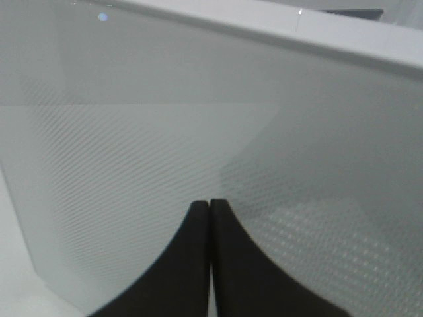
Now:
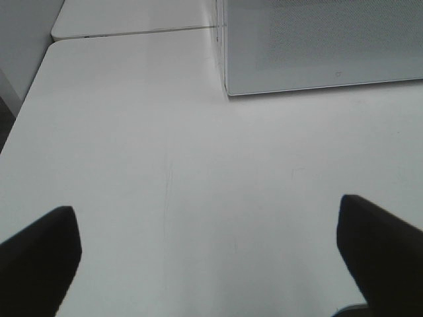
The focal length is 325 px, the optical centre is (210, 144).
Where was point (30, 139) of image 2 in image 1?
out of view
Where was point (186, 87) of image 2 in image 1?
out of view
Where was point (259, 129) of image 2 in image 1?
out of view
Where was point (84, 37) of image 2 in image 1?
out of view
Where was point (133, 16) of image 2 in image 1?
out of view
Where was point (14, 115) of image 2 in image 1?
out of view
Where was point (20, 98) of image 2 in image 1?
out of view
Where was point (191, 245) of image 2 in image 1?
out of view
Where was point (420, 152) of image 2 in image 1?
out of view
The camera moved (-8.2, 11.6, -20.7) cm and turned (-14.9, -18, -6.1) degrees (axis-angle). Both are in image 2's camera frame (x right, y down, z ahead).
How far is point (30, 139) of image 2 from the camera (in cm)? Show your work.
Same point in image 1: out of view, so can't triangulate
Estimated depth ~ 51.2 cm
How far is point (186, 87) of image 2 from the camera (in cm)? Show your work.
Same point in image 1: out of view, so can't triangulate
Estimated depth ~ 57.7 cm
